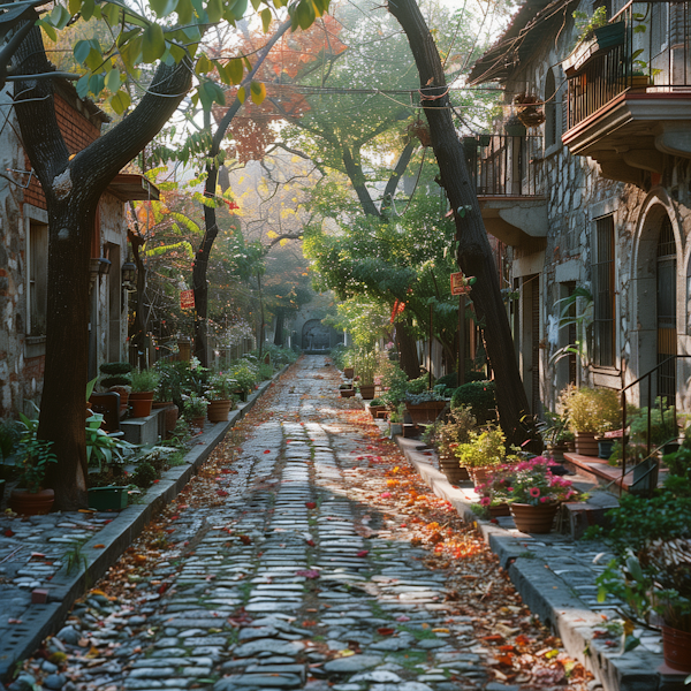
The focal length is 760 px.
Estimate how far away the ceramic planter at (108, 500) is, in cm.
733.6
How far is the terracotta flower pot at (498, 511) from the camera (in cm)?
721.9
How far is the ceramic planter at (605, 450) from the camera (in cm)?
858.2
